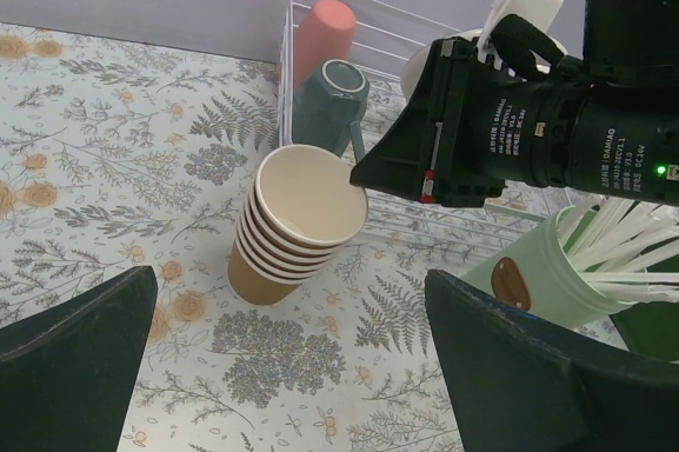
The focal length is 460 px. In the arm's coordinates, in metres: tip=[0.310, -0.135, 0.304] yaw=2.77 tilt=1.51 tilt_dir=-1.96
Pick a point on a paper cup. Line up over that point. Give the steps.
Paper cup: at (308, 201)
Going straight down, the gripper lands at: (164, 441)
Error right in the picture ≈ 0.065 m
Error up in the picture ≈ 0.154 m
Picture right, in the arm's axes = (cos(yaw), sin(yaw)) = (cos(2.77), sin(2.77)) = (-0.932, 0.363)
Picture up, in the arm's axes = (-sin(yaw), cos(yaw)) = (-0.363, -0.932)
Move = error right × picture right + error up × picture up = 0.065 × (-0.932, 0.363) + 0.154 × (-0.363, -0.932) = (-0.116, -0.120) m
Goal = tip + move = (0.310, -0.135) + (-0.116, -0.120) = (0.194, -0.255) m
Length of the move = √((-0.116)² + (-0.120)²) = 0.167 m
Already lined up (within 0.02 m)? 0.167 ≥ 0.02, so no
